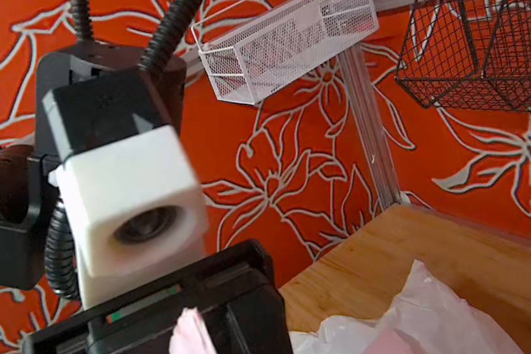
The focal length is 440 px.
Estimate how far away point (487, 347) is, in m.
0.464
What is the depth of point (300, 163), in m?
0.876
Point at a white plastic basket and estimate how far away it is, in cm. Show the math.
Pixel: (280, 45)
Edges: (210, 81), (372, 1)
Size in the image = sqrt((372 - 210)**2 + (81 - 1)**2) = 181 px
True size ~ 28.4 cm
Depth = focal length * true size / size in the image = 440 * 28.4 / 181 = 69.0 cm
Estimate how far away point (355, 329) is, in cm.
58.8
